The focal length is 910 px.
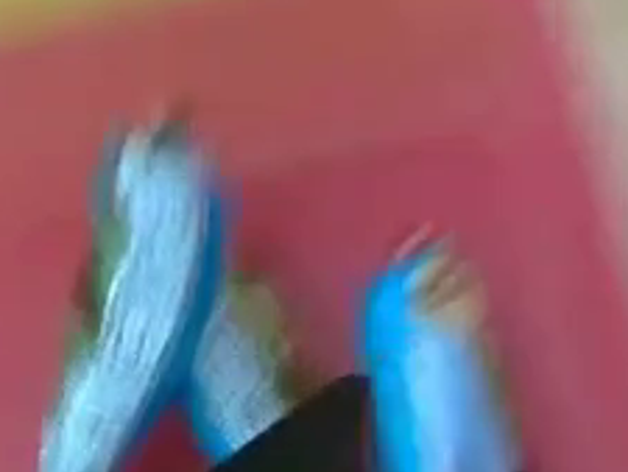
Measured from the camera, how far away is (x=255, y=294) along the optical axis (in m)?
0.23

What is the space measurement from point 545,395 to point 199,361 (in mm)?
81

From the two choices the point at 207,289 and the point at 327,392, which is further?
the point at 207,289

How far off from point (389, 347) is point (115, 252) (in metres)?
0.07

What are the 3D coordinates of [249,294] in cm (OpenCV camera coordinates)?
(-1.5, 1.4, 22.5)

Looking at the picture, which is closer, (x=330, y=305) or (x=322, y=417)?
(x=322, y=417)

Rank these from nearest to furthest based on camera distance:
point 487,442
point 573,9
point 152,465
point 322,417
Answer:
point 322,417 < point 487,442 < point 152,465 < point 573,9

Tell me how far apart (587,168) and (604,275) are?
29 mm

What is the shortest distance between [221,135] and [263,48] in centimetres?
2.6

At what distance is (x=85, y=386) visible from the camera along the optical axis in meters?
0.20

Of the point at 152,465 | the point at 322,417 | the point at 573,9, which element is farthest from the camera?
the point at 573,9

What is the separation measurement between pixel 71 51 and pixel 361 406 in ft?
0.66

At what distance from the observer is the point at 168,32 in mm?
264

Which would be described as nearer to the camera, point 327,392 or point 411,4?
point 327,392

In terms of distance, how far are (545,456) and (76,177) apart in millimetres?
149

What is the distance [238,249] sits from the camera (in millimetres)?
245

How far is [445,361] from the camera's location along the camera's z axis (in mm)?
195

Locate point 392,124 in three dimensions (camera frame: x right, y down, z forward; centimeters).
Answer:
(2.2, -3.0, 24.2)

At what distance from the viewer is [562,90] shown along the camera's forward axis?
23.3 cm

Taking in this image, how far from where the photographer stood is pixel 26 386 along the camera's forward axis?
0.25m

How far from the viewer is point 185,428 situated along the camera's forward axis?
215mm

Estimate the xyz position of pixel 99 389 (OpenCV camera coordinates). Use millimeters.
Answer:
(-45, 33, 200)

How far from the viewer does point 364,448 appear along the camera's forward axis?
94 millimetres
